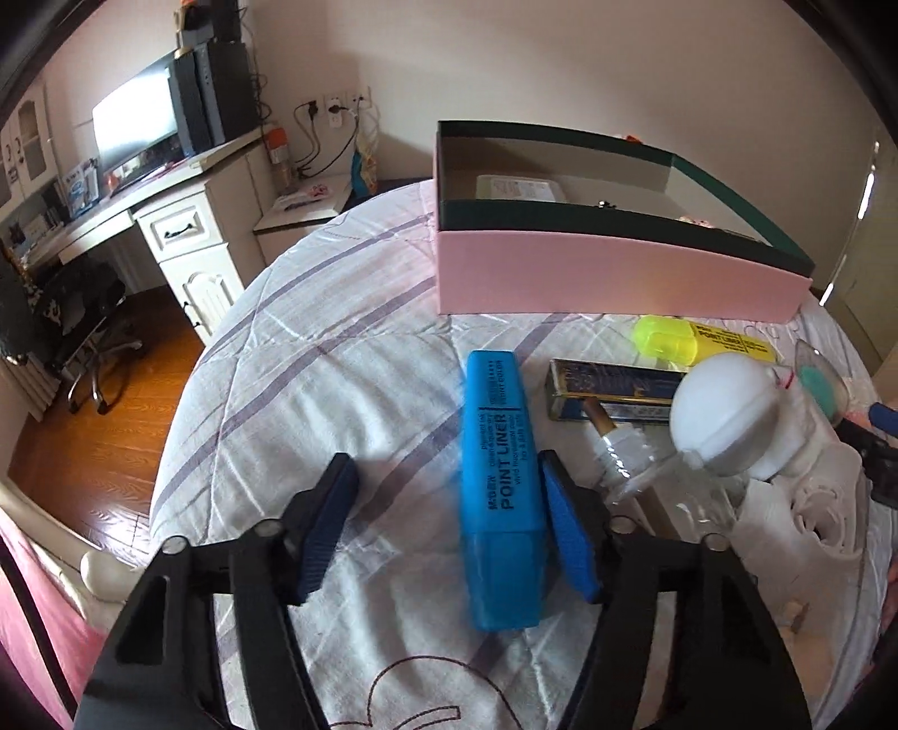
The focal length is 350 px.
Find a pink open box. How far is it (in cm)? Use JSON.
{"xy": [606, 275], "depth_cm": 14.9}
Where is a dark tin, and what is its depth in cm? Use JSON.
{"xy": [612, 391], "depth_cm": 11.8}
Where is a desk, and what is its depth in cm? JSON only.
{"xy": [169, 219], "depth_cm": 65.6}
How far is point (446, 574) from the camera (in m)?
0.089
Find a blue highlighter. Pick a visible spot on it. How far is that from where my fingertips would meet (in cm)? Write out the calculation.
Where the fingertips would meet: at (441, 460), depth ≈ 13.1 cm
Blue highlighter: at (500, 489), depth ≈ 9.5 cm
Ahead = object depth - fingertip depth = 9.5 - 13.1 = -3.6 cm
Right of the fingertips ≈ 1.7 cm
Down from the fingertips ≈ 0.0 cm
Total distance = sqrt(ahead^2 + right^2 + down^2) = sqrt((-3.6)^2 + 1.7^2 + 0.0^2) = 4.0 cm
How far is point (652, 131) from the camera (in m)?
0.954
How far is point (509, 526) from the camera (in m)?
0.087
